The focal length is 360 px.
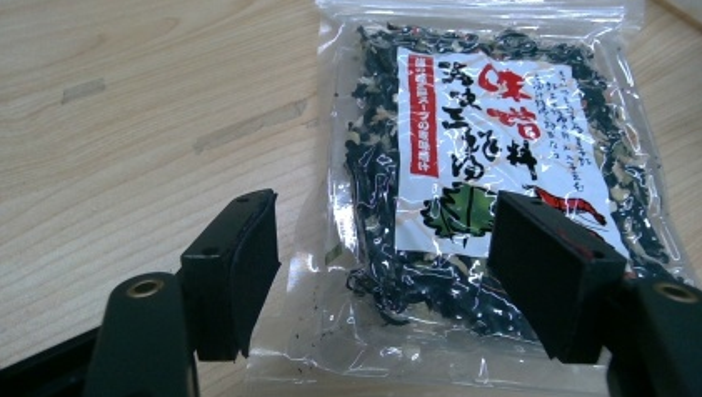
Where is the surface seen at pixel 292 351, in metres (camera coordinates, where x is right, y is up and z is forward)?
(-0.022, -0.058, 0.137)

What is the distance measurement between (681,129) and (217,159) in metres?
0.262

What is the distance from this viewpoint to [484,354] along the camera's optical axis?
0.457 feet

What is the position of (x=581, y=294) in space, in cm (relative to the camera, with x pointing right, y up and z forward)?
(4.4, -1.8, 6.9)

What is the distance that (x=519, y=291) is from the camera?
8.8 centimetres

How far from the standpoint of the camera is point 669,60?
0.792 ft

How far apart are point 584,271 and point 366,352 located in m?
0.091

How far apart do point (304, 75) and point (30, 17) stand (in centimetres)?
16.5

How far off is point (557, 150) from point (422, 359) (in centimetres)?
11.7

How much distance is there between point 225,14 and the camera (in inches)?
9.00

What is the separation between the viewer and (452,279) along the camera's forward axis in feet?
0.465

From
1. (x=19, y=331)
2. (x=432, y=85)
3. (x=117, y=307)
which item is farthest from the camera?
(x=432, y=85)

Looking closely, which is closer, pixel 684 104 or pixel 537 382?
pixel 537 382

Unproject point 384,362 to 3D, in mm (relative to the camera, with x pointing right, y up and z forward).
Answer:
(13, -62, 136)

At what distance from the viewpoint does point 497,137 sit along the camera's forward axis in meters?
0.173

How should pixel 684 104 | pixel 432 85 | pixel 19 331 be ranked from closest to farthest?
1. pixel 19 331
2. pixel 432 85
3. pixel 684 104

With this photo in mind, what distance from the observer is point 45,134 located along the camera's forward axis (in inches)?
6.86

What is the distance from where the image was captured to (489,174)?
16.3 centimetres

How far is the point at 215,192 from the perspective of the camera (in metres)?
0.167

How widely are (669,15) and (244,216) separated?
347mm

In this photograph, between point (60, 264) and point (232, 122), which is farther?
point (232, 122)

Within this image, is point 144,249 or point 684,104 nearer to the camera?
point 144,249

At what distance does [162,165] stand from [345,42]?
129 mm
